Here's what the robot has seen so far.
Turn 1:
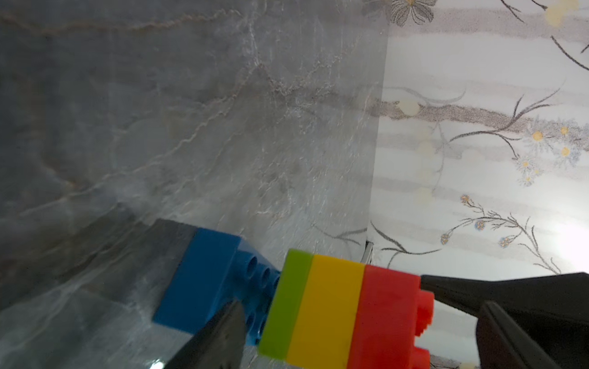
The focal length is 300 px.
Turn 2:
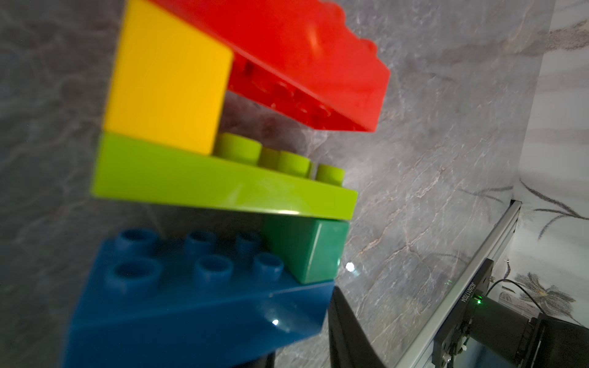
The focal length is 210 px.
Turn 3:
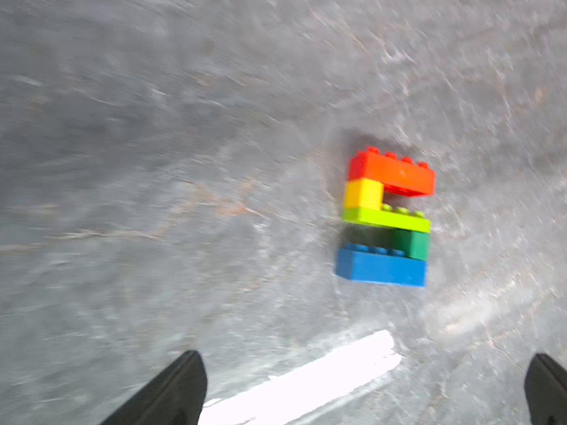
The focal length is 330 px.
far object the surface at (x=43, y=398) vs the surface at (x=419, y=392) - the surface at (x=419, y=392)
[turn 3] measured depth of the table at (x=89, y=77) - 21.7 cm
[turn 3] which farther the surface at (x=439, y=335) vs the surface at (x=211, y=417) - the surface at (x=439, y=335)
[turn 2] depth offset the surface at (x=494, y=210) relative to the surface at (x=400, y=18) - 24.1 cm
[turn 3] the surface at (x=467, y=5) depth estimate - 29.3 cm
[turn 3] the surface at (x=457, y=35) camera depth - 28.9 cm
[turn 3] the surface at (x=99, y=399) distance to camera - 21.6 cm
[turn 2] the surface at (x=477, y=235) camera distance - 31.1 cm
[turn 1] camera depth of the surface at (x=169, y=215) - 11.7 cm
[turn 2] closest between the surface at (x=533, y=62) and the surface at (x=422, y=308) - the surface at (x=422, y=308)
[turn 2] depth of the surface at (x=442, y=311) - 26.8 cm
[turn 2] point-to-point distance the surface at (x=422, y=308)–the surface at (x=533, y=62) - 37.2 cm
